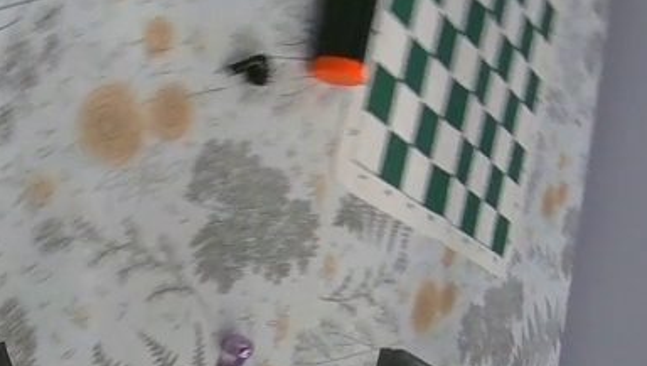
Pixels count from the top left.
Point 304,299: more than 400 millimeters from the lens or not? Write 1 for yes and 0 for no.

1

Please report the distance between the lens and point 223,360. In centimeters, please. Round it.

43 centimeters

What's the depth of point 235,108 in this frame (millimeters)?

425 millimeters

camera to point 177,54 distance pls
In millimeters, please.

386 millimeters

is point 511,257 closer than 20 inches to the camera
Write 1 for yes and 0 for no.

0

